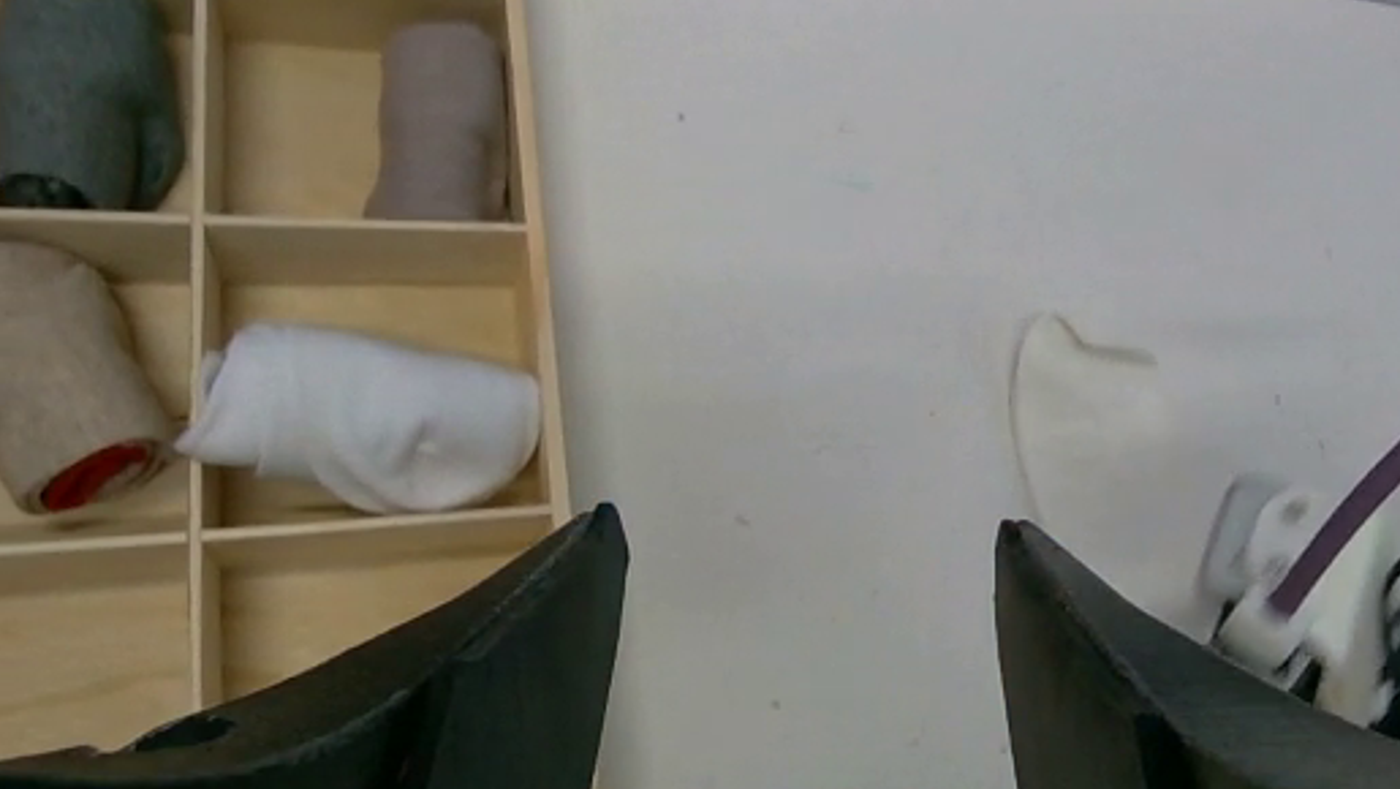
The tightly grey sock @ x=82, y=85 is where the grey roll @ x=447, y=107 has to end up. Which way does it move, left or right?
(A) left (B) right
A
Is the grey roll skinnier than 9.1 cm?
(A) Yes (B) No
A
